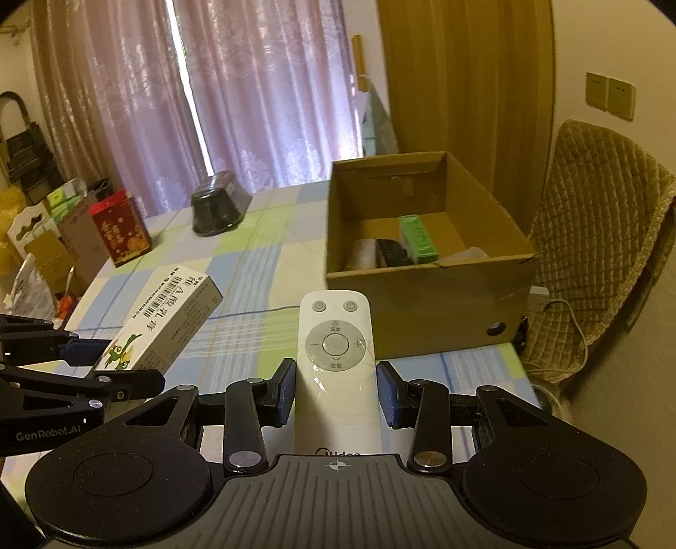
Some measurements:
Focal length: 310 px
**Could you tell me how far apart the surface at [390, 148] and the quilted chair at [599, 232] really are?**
516 mm

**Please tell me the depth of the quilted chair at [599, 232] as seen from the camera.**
523 mm

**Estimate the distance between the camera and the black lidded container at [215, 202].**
634 mm

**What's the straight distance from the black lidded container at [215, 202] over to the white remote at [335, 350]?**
599 mm

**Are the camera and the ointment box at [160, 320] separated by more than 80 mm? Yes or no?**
yes

